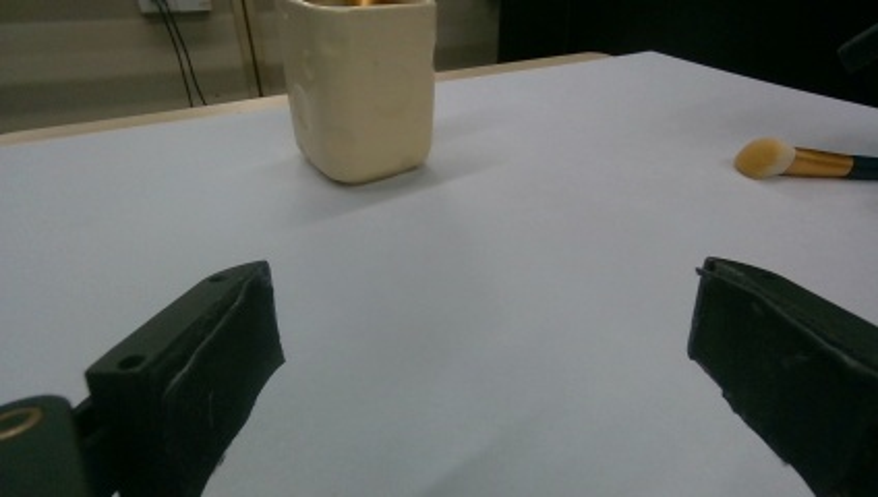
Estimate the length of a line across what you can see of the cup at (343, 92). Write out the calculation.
Actual size ≈ 9.6 cm
Edge pixels: (288, 92), (433, 92)
Size in pixels = 433 - 288 = 145 px
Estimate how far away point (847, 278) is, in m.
0.25
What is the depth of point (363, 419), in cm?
16.7
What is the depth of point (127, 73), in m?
1.21
